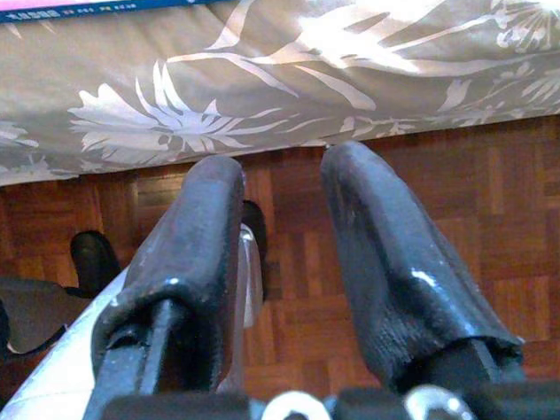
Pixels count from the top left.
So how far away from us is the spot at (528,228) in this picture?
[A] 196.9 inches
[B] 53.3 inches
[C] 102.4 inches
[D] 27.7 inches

D

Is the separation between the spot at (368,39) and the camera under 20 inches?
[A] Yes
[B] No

A

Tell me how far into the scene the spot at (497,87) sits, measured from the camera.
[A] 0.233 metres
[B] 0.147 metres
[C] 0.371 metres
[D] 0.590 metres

C

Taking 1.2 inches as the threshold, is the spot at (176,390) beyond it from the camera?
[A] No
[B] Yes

B

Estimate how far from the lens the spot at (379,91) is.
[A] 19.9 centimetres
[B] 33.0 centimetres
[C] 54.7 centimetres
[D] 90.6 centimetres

B

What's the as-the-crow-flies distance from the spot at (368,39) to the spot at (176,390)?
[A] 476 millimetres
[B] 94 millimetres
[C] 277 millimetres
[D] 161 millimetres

C

